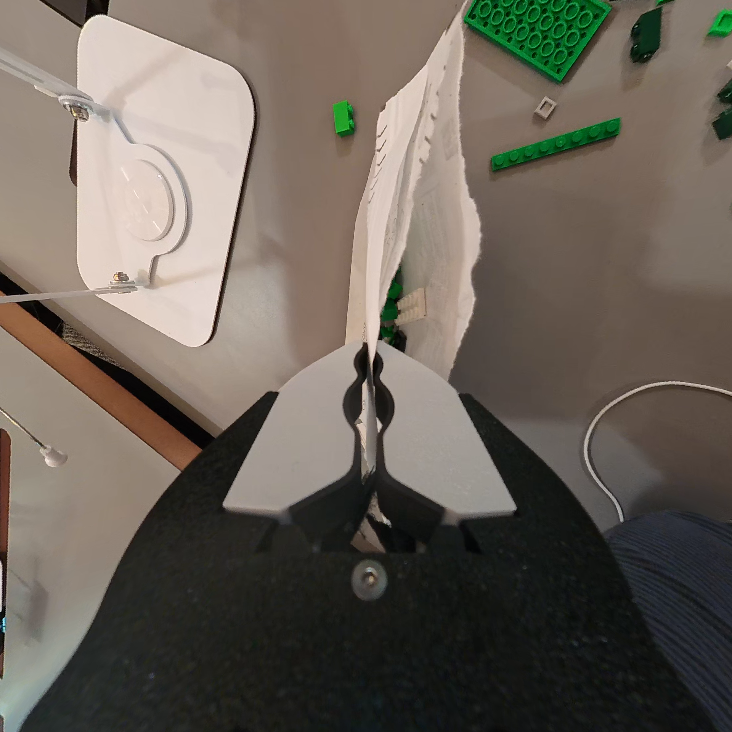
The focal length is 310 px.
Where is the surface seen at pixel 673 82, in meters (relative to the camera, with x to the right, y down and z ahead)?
(0.158, -0.146, 0.158)

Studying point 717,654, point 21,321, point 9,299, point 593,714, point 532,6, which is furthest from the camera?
point 21,321

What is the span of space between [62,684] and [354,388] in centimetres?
7.9

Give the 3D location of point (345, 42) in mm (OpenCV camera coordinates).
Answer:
(-13, -205, 195)

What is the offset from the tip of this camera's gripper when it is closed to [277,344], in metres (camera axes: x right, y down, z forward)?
(-0.080, -0.011, 0.134)

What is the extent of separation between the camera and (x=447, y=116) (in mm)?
104

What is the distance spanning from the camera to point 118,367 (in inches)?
13.79

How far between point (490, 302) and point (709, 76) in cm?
14.5

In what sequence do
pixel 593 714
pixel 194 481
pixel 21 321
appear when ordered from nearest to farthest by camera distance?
pixel 593 714
pixel 194 481
pixel 21 321

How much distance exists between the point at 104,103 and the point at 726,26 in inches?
15.89

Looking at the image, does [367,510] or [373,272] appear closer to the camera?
[373,272]

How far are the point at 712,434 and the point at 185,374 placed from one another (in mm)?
433

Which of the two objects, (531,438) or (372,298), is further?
(531,438)

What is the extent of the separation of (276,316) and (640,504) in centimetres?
31.7

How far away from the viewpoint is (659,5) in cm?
15.2

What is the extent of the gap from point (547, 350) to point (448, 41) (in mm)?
178

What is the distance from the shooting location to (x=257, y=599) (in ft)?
0.15

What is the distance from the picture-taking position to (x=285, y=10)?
0.20 meters

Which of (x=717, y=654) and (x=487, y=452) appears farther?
(x=717, y=654)

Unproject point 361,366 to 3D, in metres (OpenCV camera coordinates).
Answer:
(-0.002, 0.000, 0.115)

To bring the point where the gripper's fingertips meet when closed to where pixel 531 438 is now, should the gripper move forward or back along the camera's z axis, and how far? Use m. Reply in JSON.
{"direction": "forward", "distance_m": 0.090}

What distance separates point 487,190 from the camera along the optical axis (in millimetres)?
196

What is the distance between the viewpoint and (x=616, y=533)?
191 millimetres

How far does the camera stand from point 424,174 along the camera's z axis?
0.12 meters

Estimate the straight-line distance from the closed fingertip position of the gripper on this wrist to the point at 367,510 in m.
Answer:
0.17

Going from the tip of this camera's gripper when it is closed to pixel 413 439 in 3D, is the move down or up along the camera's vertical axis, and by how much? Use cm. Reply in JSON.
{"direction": "down", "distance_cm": 2.8}

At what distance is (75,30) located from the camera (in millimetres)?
245
